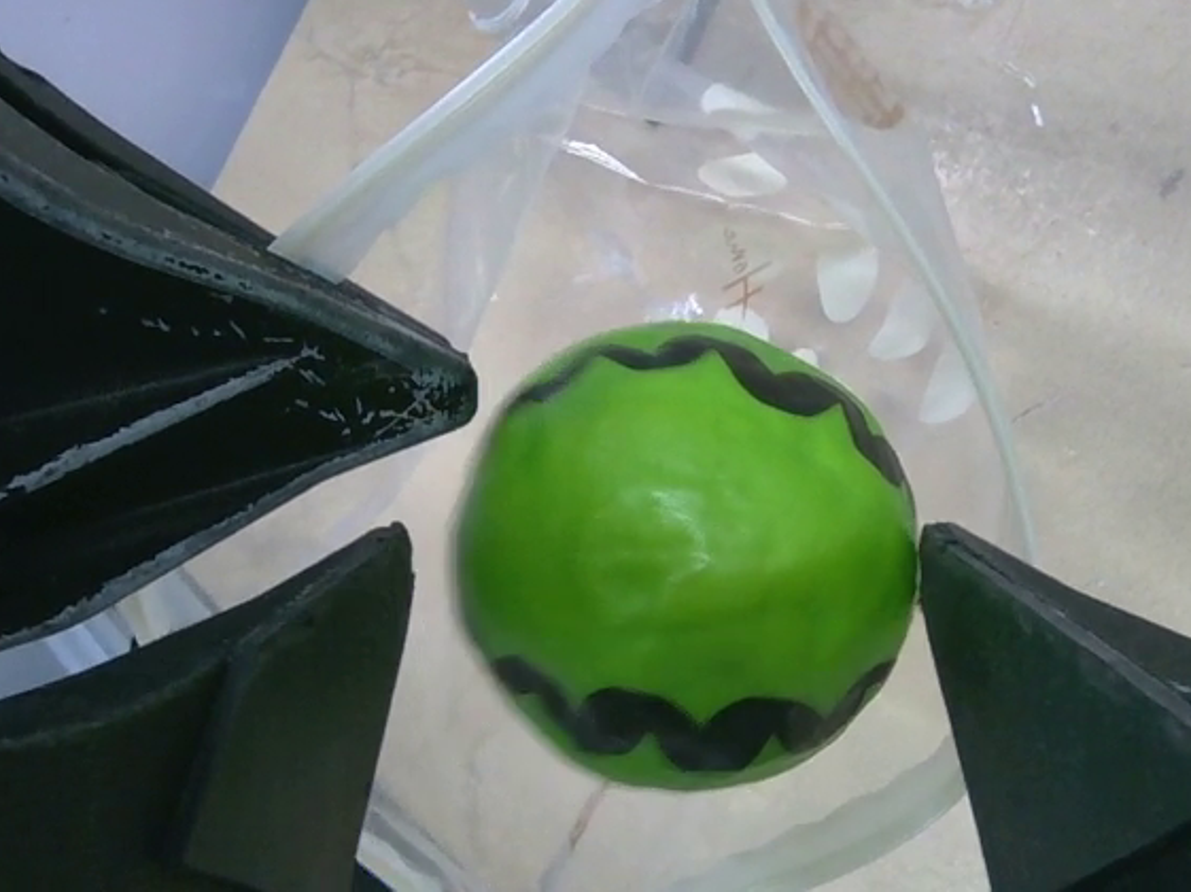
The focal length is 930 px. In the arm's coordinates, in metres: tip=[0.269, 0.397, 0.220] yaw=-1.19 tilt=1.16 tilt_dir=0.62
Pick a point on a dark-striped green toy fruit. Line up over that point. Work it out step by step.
Dark-striped green toy fruit: at (691, 549)
Where the gripper would land: (665, 558)
Offset right in the picture ≈ 0.014 m
Offset up in the picture ≈ -0.001 m
Picture right, in the arm's axes = (cos(yaw), sin(yaw)) = (cos(-1.19), sin(-1.19)) = (0.372, -0.928)
Picture up, in the arm's axes = (-sin(yaw), cos(yaw)) = (0.928, 0.372)
Move = offset right * picture right + offset up * picture up = 0.014 * (0.372, -0.928) + (-0.001) * (0.928, 0.372) = (0.004, -0.013) m
New position = tip + move = (0.269, 0.397) + (0.004, -0.013) = (0.273, 0.384) m
Length of the move = sqrt(0.004^2 + (-0.013)^2) = 0.014 m
Lined up already (within 0.02 m)? 0.014 < 0.02, so yes
